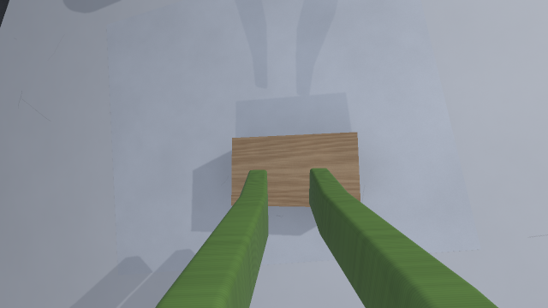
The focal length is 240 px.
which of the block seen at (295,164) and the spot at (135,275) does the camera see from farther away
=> My answer is the spot at (135,275).
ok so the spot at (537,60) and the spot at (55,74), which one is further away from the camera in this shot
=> the spot at (55,74)
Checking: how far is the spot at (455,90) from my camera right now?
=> Around 17.8 cm.
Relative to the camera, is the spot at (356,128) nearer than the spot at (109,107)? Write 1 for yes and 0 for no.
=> 1
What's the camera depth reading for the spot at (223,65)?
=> It's roughly 22.1 cm from the lens.
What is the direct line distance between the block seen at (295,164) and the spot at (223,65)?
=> It's about 12.2 cm.
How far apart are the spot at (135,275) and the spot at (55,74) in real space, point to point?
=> Just about 23.8 cm.
